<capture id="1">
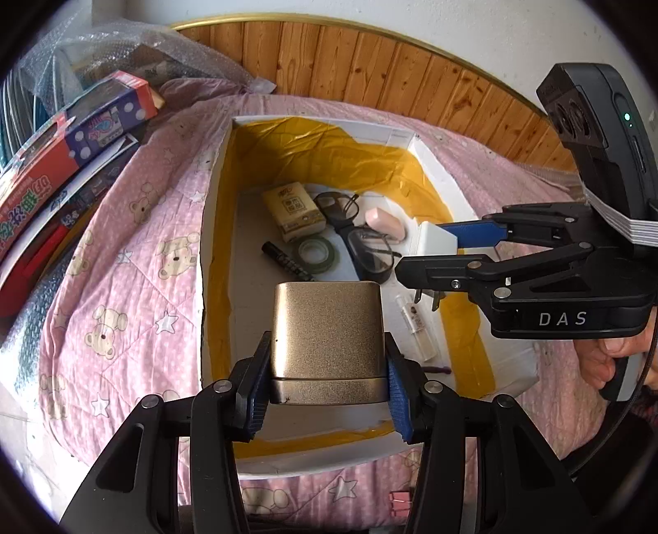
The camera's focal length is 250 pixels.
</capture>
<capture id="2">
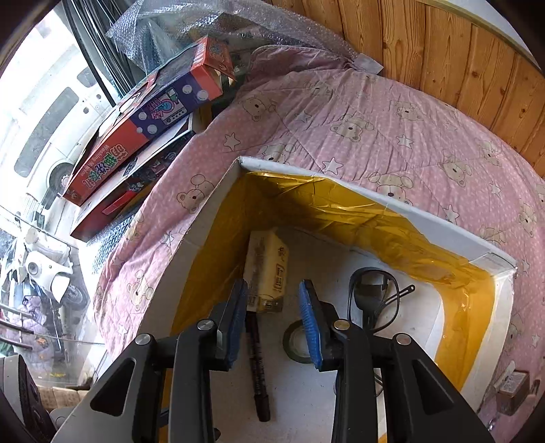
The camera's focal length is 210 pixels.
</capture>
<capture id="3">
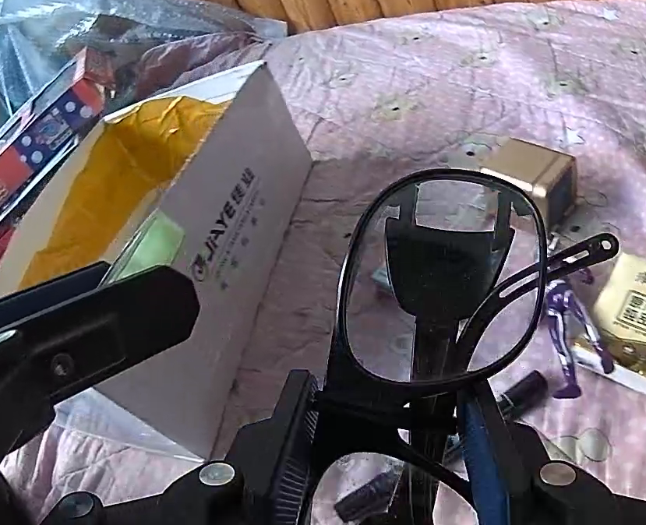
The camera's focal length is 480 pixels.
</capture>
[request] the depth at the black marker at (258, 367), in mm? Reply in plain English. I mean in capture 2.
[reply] The z-distance from the camera to the black marker at (258, 367) is 192 mm.
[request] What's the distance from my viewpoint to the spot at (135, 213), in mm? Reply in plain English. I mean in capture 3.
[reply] Along the camera's viewing axis, the spot at (135, 213) is 530 mm out.
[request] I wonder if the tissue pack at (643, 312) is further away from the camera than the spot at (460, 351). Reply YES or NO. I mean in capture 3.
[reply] YES.
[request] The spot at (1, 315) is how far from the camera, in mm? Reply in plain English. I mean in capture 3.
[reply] From where the picture was taken, the spot at (1, 315) is about 123 mm away.
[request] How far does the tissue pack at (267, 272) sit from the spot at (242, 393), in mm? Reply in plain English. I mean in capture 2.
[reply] As the crow flies, the spot at (242, 393) to the tissue pack at (267, 272) is 152 mm.
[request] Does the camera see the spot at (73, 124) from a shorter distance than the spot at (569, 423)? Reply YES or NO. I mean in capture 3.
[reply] NO.
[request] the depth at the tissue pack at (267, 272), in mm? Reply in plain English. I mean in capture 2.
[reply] The camera sees the tissue pack at (267, 272) at a depth of 178 mm.
